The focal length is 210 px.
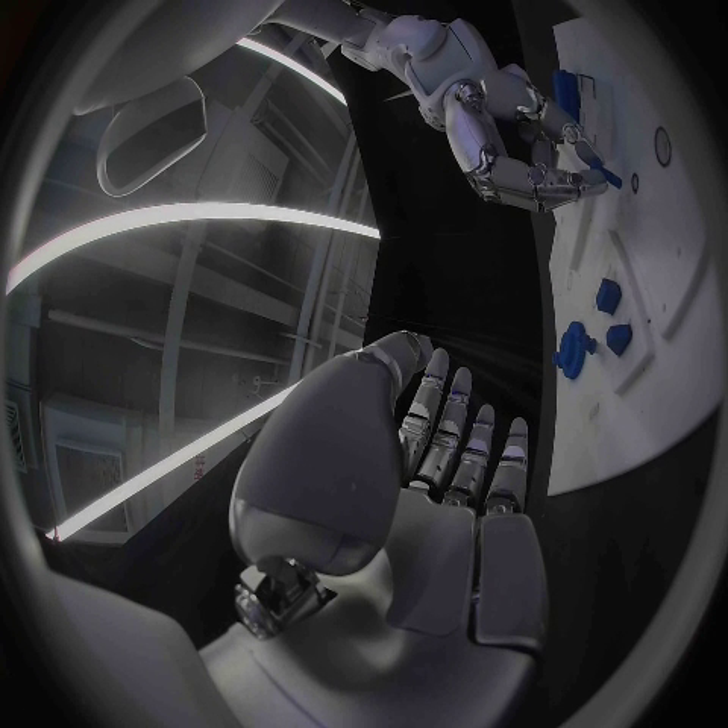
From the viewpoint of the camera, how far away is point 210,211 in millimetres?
981

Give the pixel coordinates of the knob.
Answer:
[574, 349]
